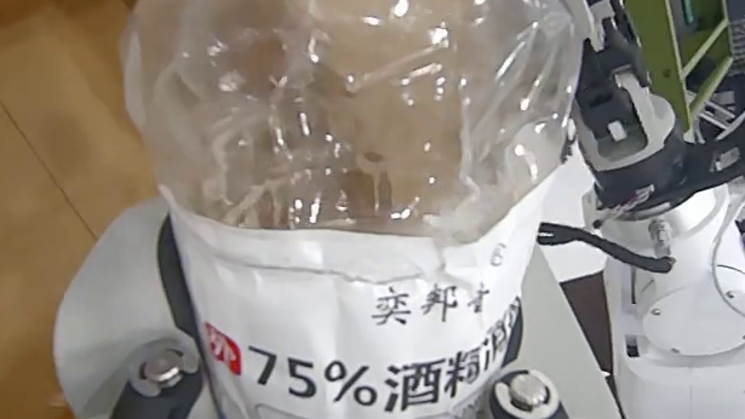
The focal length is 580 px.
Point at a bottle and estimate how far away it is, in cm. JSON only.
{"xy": [349, 90], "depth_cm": 6.6}
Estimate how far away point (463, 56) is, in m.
0.067
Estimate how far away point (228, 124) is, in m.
0.070
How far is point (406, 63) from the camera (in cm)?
6.6
